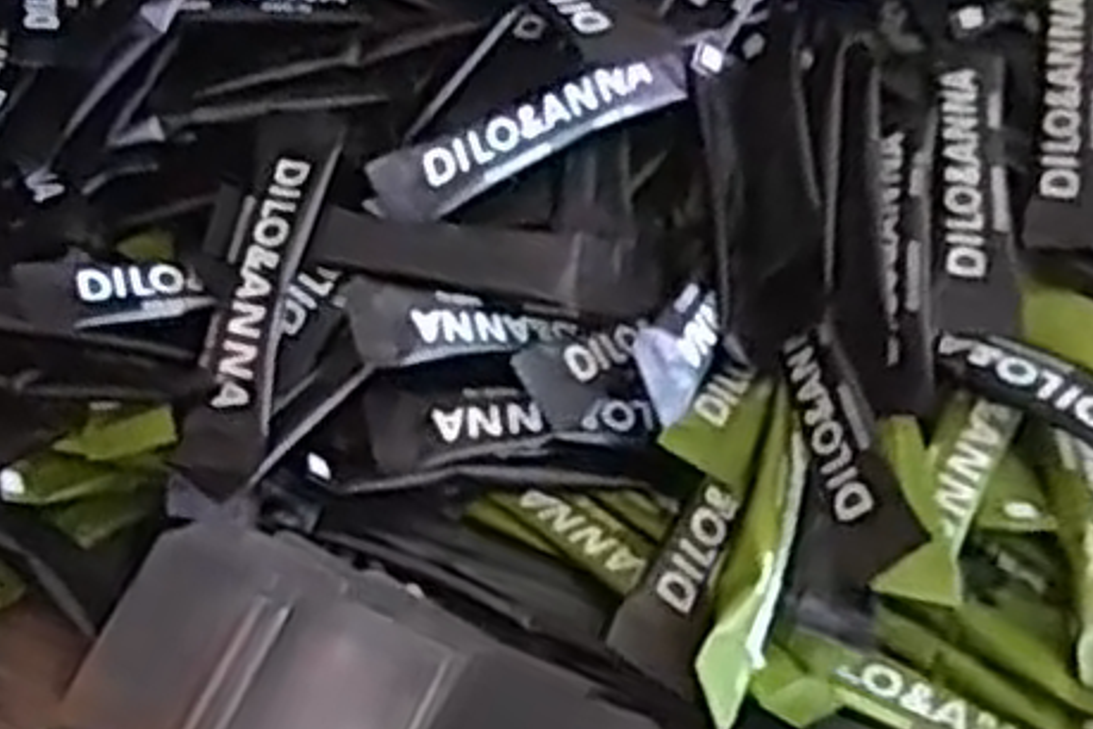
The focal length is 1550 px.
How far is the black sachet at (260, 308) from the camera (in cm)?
44.9
